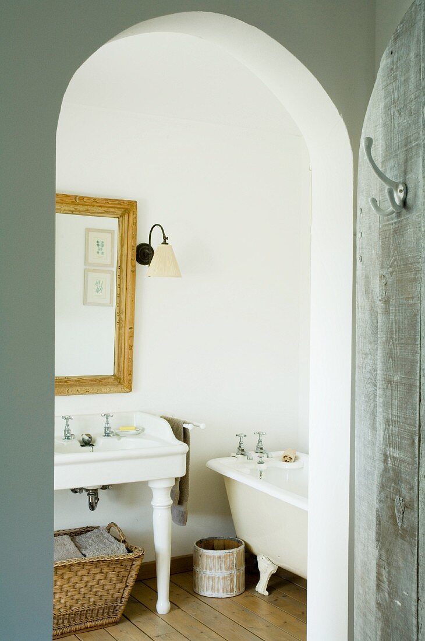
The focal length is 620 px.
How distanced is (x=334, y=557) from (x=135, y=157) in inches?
101

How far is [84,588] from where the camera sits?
9.79 ft

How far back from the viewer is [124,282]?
11.7ft

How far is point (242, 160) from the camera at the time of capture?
13.1ft

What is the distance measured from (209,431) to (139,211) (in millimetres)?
1421

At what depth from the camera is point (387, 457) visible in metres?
1.11

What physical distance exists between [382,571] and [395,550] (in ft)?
0.24

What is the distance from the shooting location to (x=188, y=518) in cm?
381

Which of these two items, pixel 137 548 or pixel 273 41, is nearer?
pixel 273 41

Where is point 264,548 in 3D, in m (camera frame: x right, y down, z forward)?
(0.28, 1.25, 3.41)

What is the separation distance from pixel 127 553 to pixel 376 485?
88.3 inches

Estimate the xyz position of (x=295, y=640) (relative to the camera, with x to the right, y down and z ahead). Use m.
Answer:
(0.39, 1.51, 2.92)

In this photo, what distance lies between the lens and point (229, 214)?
3941mm

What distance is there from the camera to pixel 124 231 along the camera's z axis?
358cm

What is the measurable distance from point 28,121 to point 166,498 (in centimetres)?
233

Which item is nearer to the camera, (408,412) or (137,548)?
(408,412)

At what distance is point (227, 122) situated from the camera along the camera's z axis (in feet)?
12.7

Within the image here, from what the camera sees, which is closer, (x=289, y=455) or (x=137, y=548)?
(x=137, y=548)

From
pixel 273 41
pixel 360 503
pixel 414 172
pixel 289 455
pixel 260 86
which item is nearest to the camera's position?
pixel 414 172

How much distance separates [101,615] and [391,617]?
2.36m

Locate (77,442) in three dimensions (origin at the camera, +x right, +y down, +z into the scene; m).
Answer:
(-0.72, 0.65, 3.31)

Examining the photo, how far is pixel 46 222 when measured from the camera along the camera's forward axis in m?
1.33

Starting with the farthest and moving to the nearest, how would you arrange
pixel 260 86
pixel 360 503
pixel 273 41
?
pixel 260 86 > pixel 273 41 > pixel 360 503
